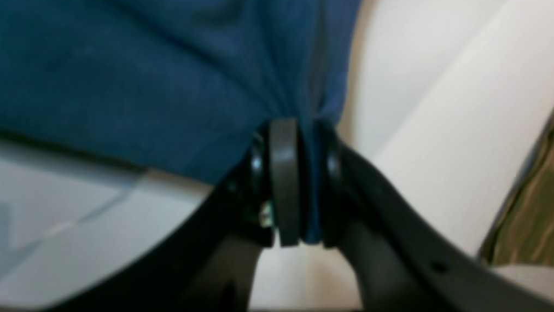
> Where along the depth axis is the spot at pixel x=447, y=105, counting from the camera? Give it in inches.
About 8.3 in
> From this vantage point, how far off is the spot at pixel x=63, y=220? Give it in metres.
About 0.166 m
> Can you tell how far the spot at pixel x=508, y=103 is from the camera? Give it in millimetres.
About 230 mm
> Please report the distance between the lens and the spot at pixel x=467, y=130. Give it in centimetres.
About 22.7 cm
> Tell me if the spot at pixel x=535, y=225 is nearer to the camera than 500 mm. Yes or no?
Yes
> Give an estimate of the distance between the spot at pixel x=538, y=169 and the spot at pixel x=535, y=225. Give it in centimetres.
About 7.4 cm
